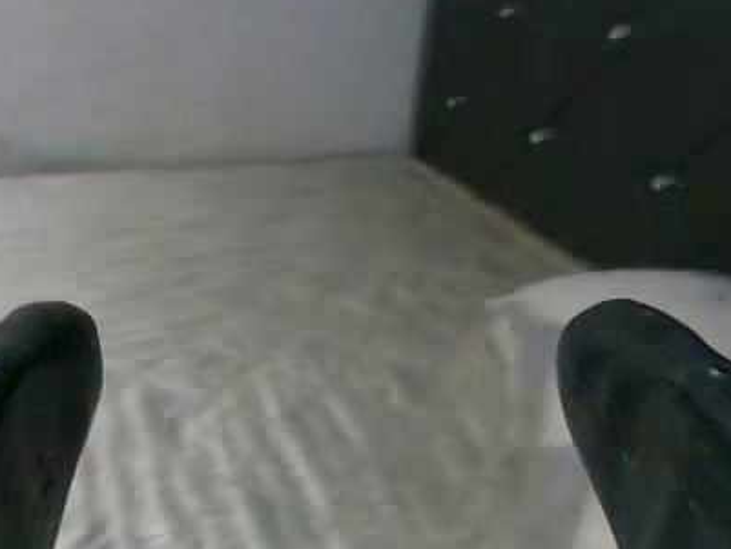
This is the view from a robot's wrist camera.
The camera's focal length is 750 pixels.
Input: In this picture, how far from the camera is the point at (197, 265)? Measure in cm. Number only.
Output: 104.8
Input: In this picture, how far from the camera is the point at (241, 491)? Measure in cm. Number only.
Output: 66.3
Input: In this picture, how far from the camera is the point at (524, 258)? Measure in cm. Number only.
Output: 119.7
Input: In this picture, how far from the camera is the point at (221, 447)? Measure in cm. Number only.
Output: 71.2
